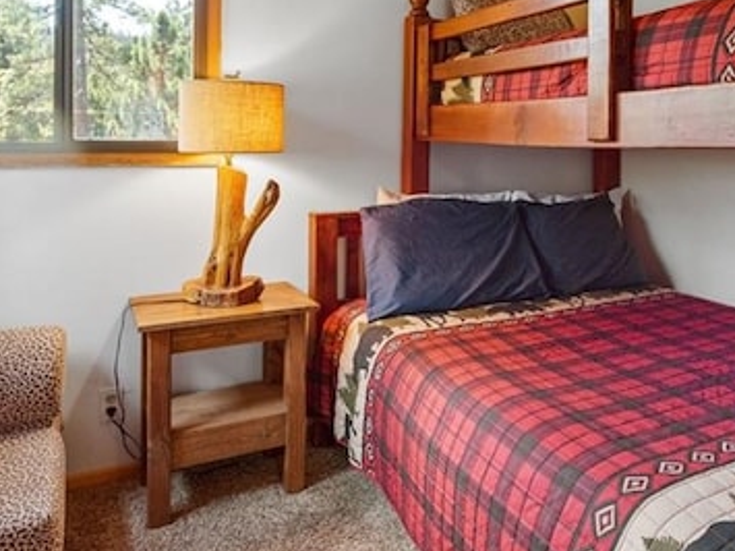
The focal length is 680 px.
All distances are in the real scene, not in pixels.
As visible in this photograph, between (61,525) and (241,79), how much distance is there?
150 cm

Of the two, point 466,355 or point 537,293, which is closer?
point 466,355

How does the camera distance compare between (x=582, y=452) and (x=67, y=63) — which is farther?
(x=67, y=63)

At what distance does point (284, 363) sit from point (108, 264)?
0.70 meters

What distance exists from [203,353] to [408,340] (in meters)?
0.90

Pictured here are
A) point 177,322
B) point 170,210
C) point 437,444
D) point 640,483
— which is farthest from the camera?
point 170,210

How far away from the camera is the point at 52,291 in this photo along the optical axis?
244cm

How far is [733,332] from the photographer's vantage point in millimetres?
2105

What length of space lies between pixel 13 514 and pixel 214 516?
2.13 feet

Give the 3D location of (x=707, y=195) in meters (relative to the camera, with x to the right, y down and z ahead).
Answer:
(1.46, -0.34, 2.75)

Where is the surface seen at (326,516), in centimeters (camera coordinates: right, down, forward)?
(-11, 74, 221)

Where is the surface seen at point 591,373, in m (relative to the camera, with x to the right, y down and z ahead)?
(0.59, 0.26, 1.76)

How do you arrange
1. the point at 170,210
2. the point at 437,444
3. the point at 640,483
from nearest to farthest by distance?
the point at 640,483
the point at 437,444
the point at 170,210

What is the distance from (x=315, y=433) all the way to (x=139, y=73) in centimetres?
146

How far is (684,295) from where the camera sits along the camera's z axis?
2654 mm

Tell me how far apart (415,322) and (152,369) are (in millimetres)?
802

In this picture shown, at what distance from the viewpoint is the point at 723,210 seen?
2677 millimetres

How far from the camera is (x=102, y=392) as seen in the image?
2.56 meters

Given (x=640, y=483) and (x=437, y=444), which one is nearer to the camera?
(x=640, y=483)

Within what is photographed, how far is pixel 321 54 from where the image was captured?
8.81 feet

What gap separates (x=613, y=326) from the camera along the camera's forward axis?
2193 mm

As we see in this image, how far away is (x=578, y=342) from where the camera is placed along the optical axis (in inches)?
79.8

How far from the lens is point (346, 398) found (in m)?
2.34
